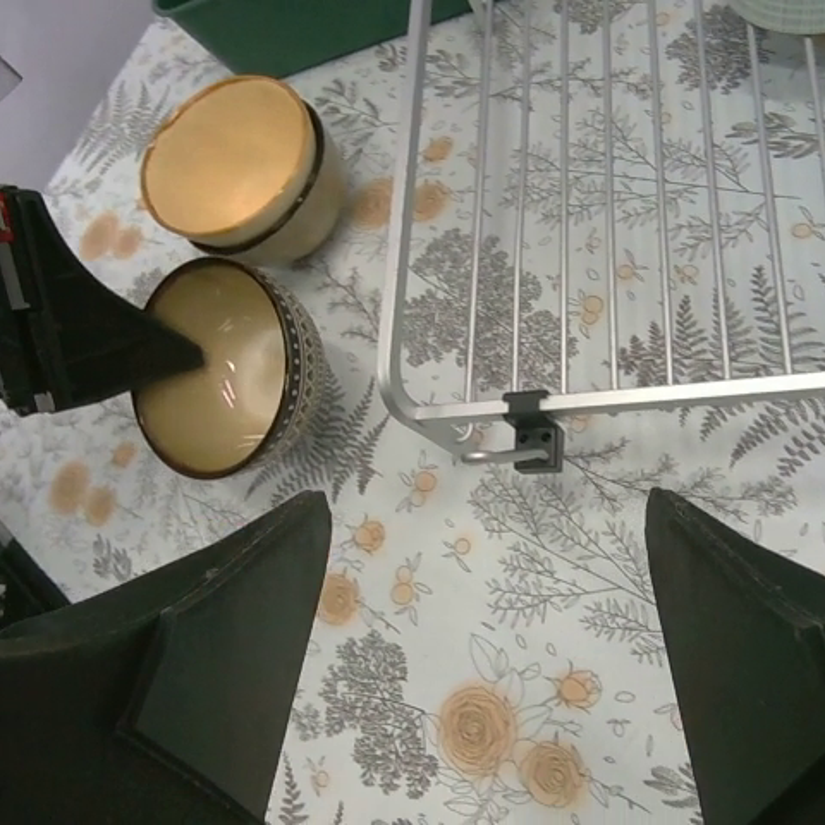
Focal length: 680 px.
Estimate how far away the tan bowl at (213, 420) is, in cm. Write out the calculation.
Physical size: about 10.5 cm
Edge pixels: (216, 477), (245, 267)
Apparent size = sqrt((245 - 216)^2 + (477 - 267)^2) = 212 px
Distance = focal length * physical size / apparent size = 680 * 10.5 / 212 = 33.7 cm
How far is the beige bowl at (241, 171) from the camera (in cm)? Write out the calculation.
Physical size: about 12.2 cm
Edge pixels: (178, 108), (316, 247)
Apparent size = sqrt((316 - 178)^2 + (247 - 108)^2) = 196 px
Distance = focal length * physical size / apparent size = 680 * 12.2 / 196 = 42.3 cm
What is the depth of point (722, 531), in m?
0.114
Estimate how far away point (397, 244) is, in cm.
29.9
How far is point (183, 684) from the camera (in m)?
0.081
